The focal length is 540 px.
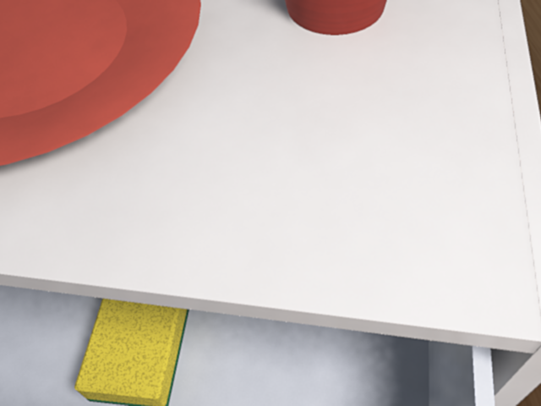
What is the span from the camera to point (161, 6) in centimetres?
33.6

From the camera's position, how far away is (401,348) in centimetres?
37.2

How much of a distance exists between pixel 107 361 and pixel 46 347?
67mm

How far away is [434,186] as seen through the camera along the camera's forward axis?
25.7 centimetres

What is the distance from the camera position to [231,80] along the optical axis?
12.19 inches

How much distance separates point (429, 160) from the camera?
0.27 metres

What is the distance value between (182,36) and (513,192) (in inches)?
7.72

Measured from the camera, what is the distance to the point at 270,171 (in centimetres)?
26.9

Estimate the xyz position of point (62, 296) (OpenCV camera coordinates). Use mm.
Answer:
(-159, 71, 411)

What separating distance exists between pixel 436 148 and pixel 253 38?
133mm

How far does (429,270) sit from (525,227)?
0.05 meters

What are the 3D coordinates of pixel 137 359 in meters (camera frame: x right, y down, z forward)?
(-0.087, 0.102, 0.350)

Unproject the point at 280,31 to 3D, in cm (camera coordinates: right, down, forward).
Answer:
(0.6, -10.6, 33.3)

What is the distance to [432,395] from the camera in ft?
1.12

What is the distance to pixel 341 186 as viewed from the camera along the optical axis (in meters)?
0.26

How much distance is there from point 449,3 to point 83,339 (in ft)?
1.11

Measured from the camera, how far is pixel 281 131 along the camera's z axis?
0.932 feet
